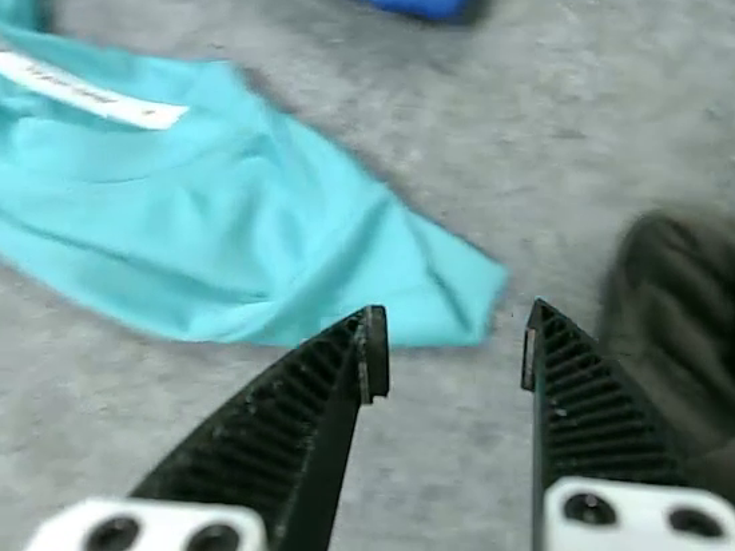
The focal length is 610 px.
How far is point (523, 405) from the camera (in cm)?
21.9
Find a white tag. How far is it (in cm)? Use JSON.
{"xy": [94, 95], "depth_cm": 21.1}
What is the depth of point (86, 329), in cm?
22.2
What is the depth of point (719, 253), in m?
0.210
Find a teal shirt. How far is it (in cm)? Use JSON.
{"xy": [229, 233], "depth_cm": 20.4}
